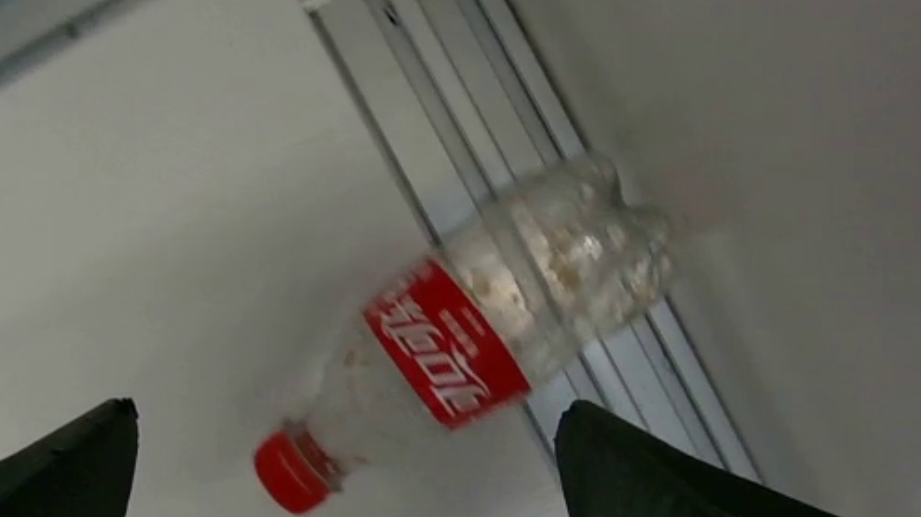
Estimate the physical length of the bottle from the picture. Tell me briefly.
Around 154 millimeters long.
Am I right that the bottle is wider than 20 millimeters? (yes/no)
yes
